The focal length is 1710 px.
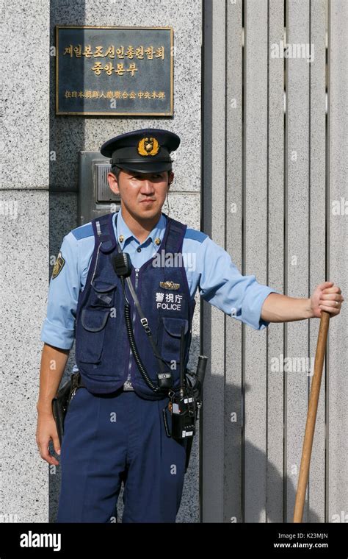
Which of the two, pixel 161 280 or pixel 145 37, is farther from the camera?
pixel 145 37

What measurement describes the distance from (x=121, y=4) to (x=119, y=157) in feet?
9.11

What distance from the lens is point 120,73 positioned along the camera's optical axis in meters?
9.96

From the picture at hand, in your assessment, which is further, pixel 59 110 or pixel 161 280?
pixel 59 110

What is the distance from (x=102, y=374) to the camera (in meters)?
7.23

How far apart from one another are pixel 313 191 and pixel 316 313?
4191 mm

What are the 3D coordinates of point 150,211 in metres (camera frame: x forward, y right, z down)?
(7.31, -0.10, -0.29)

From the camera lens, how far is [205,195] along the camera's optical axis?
10664mm

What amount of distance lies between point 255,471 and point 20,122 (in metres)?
2.84

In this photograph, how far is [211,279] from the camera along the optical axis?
24.4ft

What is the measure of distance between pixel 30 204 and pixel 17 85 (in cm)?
66

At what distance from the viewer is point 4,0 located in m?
9.38

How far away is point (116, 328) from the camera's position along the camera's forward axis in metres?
7.26

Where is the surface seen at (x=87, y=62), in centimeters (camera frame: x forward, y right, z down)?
(1000, -51, -126)

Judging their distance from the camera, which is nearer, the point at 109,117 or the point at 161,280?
the point at 161,280

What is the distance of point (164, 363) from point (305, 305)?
75cm

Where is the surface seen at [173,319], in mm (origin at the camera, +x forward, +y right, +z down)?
(7305, -2, 171)

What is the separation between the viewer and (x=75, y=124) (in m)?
10.1

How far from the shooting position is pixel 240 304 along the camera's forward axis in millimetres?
7301

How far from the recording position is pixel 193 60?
9977 mm

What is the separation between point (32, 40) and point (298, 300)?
3.10 meters
